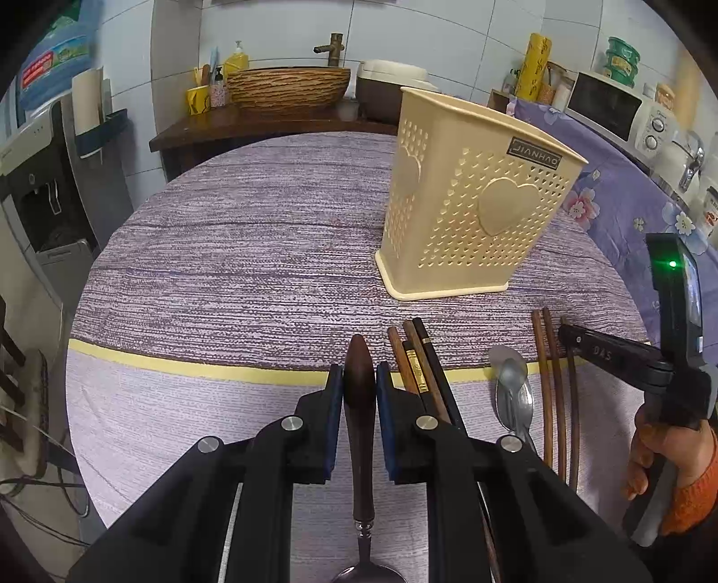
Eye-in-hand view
<question>Compared with the cream perforated utensil holder located at (471, 197), is the round table located at (247, 246) farther from the camera? True or false?</question>
<answer>True</answer>
<question>Which has the larger distance to the camera, the woven basin located at (287, 87) or the metal spoon located at (514, 394)?</question>
<answer>woven basin</answer>
<question>Between pixel (243, 198) and the woven basin located at (287, 87), how far is it in centimetres? Leave out the unit.</question>
<answer>49.6</answer>
<question>From the camera, how far is pixel (273, 173) in centimetres? Leave out the unit.</question>
<answer>34.9</answer>
<question>is pixel (347, 478) more distant from the lens than pixel (243, 198)
True or false?</question>
<answer>False</answer>
<question>depth from camera for pixel (531, 407)
Use centimetres. Leave out the unit.</question>
<answer>16.4</answer>
